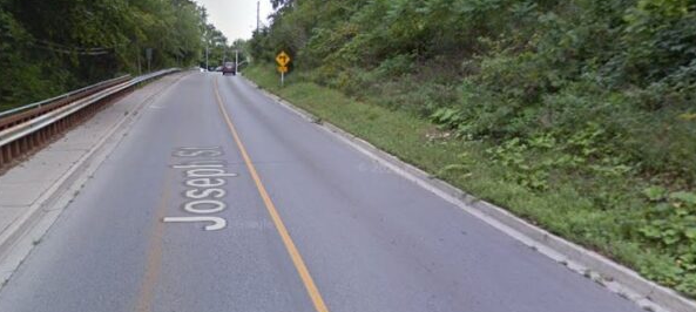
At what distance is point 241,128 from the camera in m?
13.7

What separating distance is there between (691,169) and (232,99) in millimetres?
19615

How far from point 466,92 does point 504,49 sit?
1.79 metres

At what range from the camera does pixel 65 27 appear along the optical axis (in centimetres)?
1538

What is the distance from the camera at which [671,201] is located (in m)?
5.74

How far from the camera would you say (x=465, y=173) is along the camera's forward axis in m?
7.97

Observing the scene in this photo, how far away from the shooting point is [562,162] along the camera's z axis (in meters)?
7.41

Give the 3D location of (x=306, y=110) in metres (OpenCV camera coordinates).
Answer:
(-1.61, -1.69, 17.61)

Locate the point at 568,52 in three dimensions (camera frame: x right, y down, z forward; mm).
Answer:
(4347, -2098, 10143)

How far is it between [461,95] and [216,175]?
21.4 feet

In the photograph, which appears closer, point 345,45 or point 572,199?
point 572,199

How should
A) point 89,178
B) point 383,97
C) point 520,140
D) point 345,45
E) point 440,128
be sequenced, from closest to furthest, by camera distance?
point 89,178 < point 520,140 < point 440,128 < point 383,97 < point 345,45

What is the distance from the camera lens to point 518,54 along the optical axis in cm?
1190

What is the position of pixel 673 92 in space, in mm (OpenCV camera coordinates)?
(4731, -956, 7659)

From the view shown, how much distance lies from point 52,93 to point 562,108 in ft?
58.5

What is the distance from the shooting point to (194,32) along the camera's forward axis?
55844 millimetres

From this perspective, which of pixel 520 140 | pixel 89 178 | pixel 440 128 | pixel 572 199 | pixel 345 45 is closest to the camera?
pixel 572 199

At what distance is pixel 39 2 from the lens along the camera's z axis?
14.3 m

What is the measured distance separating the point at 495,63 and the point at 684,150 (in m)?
5.46

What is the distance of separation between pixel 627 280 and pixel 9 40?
15987 millimetres

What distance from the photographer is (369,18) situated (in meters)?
20.3

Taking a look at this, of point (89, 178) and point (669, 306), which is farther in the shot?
point (89, 178)
